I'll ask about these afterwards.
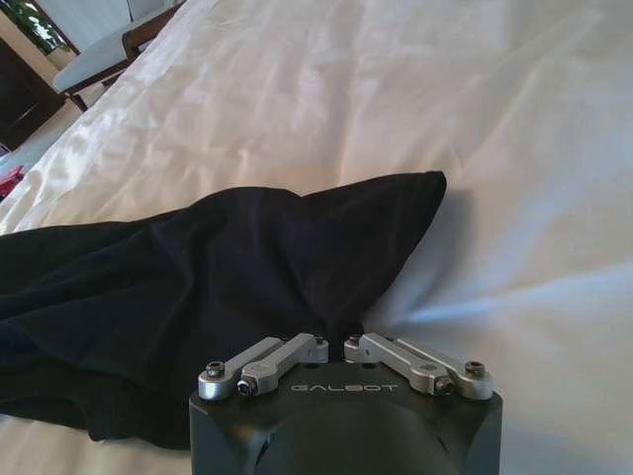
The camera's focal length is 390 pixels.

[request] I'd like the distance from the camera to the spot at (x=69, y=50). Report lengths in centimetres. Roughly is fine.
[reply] 452 centimeters.
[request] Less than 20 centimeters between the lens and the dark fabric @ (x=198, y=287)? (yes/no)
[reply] No.
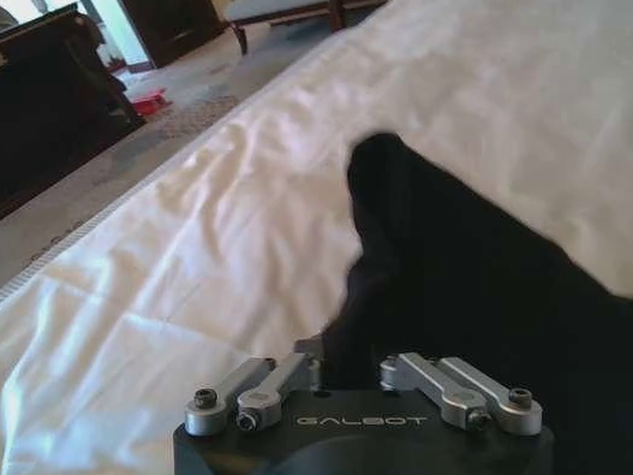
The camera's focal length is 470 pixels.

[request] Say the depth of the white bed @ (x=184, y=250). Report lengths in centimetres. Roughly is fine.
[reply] 49 centimeters.
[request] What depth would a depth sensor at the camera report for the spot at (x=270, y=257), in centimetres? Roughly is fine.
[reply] 43 centimeters.
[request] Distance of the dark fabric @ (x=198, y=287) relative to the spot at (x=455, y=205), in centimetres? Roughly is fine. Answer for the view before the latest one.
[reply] 18 centimeters.
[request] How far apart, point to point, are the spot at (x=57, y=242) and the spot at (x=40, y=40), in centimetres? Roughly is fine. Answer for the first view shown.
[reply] 551 centimeters.
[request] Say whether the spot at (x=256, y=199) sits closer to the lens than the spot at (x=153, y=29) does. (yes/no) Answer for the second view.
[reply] Yes.
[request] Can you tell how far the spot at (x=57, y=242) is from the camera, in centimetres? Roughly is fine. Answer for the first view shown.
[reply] 40 centimeters.
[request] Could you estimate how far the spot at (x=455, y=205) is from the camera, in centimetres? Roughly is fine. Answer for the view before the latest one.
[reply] 23 centimeters.
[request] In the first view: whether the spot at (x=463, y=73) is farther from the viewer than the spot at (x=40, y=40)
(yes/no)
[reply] No.
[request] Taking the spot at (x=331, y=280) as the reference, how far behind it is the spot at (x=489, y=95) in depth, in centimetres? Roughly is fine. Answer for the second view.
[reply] 15 centimeters.
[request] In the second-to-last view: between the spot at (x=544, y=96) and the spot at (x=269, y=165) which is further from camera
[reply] The spot at (x=269, y=165).
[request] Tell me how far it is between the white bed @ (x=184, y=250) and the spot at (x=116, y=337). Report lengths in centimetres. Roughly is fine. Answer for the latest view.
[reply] 11 centimeters.
